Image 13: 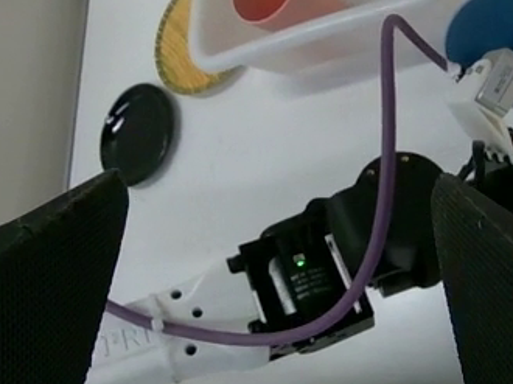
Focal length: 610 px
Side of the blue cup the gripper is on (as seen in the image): left
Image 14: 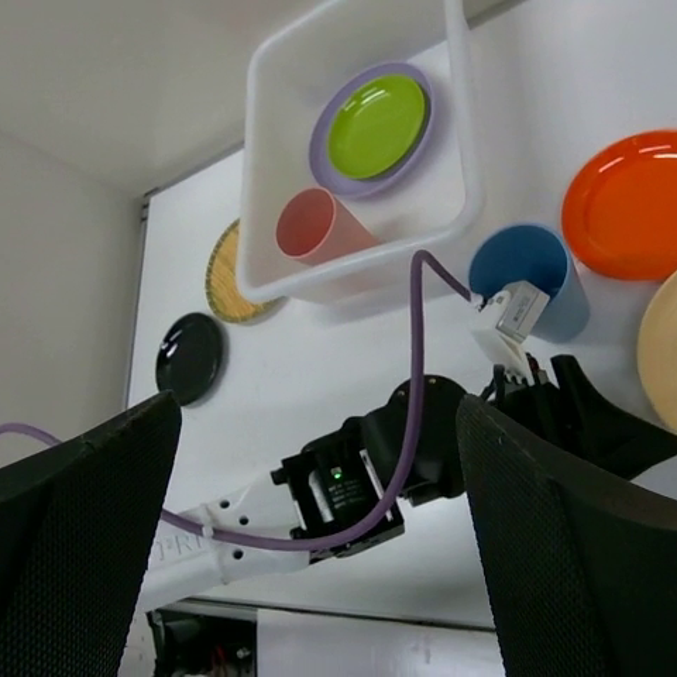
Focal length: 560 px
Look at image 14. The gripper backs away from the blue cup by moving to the left.
